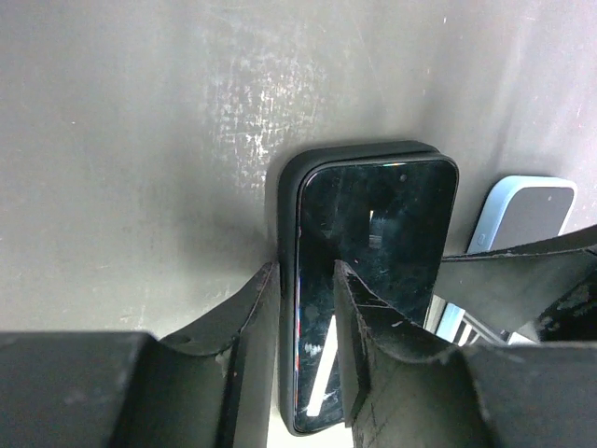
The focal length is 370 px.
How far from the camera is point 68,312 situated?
0.118 m

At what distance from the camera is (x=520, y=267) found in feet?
0.549

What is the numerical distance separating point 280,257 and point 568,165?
0.203 meters

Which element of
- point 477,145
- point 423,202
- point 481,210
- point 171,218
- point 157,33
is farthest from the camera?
point 481,210

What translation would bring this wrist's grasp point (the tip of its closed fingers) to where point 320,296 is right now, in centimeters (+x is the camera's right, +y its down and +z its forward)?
(0.6, 1.0, 0.2)

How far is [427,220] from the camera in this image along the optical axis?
0.514 ft

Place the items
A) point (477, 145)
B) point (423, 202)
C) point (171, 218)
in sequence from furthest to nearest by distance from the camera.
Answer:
point (477, 145)
point (423, 202)
point (171, 218)

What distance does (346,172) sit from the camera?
13.1 centimetres

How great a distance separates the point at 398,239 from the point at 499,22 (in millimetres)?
104

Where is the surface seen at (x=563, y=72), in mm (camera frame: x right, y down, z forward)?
(137, -80, 190)

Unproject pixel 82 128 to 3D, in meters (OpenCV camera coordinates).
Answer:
(-0.061, -0.027, 0.100)

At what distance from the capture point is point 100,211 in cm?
11.1

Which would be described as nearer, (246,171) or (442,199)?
(246,171)

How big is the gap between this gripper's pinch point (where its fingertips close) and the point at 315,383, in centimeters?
6.2

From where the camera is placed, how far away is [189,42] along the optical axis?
0.104 m

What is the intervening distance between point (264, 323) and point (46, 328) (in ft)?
0.248

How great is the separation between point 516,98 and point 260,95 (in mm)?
136

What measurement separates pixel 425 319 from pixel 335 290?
0.260ft

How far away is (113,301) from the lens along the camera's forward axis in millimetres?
124

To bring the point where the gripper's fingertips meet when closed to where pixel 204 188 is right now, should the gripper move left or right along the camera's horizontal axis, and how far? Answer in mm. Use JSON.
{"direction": "left", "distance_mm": 34}

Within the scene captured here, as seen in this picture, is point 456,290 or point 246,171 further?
point 456,290

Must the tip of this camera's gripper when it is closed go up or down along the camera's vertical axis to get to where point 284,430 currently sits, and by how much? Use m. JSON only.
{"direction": "down", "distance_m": 0.094}

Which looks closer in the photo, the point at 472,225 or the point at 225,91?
the point at 225,91

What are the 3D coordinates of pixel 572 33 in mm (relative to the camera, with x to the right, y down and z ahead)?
(135, -96, 181)

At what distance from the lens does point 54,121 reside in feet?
0.317

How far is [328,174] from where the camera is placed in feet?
0.422

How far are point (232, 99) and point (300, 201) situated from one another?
41mm
